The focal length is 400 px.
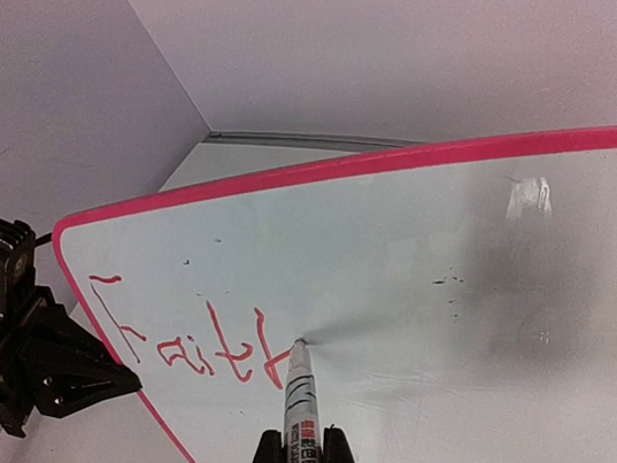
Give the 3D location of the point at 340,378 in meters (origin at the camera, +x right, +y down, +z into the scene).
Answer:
(0.014, 0.065, 0.167)

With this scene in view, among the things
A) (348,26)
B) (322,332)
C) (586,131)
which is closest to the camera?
(586,131)

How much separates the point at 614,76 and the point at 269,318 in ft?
1.404

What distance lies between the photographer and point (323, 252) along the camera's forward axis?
13.8cm

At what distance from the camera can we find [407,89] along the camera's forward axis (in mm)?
485

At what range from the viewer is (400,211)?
0.400 feet

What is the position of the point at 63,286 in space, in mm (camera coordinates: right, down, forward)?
(-411, 90, 574)

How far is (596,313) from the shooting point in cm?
11.5

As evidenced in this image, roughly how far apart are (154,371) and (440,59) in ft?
1.431

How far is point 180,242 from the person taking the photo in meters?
0.157

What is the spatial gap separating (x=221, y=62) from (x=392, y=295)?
1.923 ft

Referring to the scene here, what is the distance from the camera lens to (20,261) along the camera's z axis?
0.186 metres

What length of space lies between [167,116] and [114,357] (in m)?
0.575

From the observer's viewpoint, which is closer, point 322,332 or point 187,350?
point 322,332

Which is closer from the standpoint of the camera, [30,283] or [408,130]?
[30,283]

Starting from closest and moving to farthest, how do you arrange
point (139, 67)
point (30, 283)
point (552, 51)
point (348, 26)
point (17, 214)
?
1. point (30, 283)
2. point (552, 51)
3. point (348, 26)
4. point (17, 214)
5. point (139, 67)

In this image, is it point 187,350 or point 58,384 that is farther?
point 58,384

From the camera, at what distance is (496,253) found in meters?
0.118

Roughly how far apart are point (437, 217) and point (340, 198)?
3.1 centimetres

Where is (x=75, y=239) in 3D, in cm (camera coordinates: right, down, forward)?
(-12.1, 0.3, 18.1)

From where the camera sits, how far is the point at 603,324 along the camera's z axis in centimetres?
11.5

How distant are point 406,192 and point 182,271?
0.101 meters

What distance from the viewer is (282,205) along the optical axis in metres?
0.134
